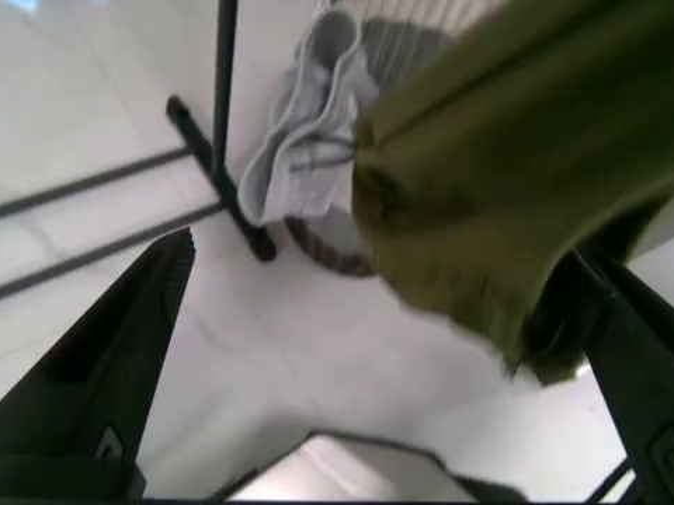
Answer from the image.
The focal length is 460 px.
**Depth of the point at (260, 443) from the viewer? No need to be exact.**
72 centimetres

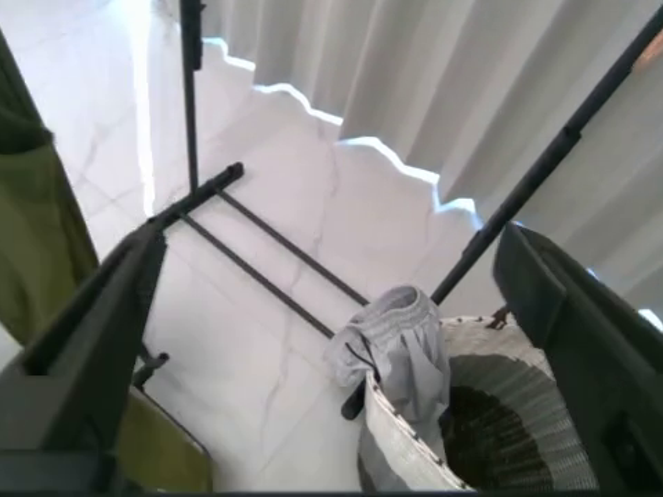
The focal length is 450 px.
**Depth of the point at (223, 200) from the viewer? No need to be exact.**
136 centimetres

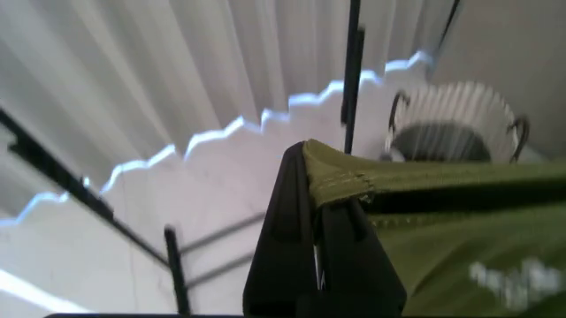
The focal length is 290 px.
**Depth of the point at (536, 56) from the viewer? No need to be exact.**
116 centimetres

